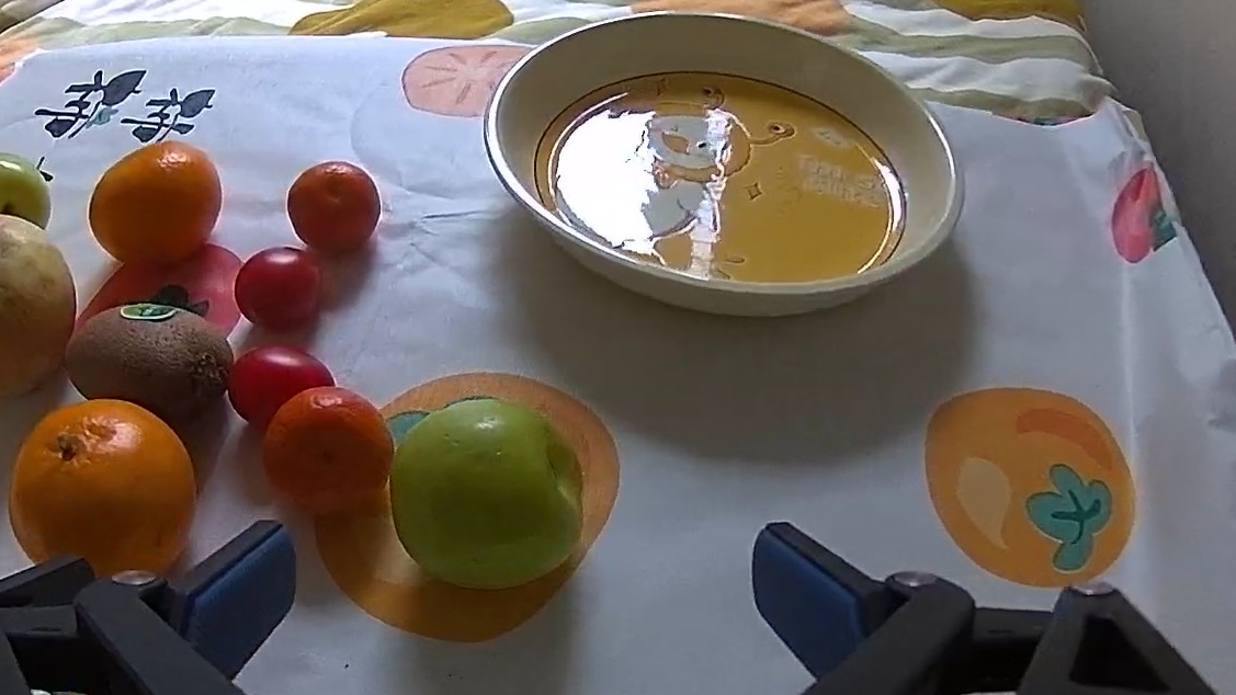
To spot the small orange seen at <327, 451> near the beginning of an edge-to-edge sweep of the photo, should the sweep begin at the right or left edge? left
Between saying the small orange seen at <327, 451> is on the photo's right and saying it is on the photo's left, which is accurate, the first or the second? the second
